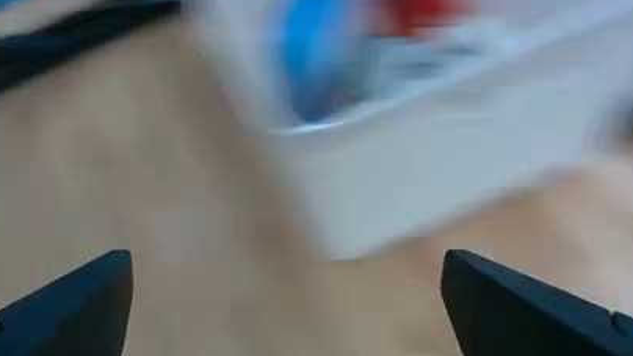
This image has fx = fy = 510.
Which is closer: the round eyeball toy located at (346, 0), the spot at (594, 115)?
Not in the image.
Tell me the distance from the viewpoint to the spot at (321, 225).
~14.4 inches.
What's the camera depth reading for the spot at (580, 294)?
~16.7 inches.
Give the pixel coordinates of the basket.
(444, 130)
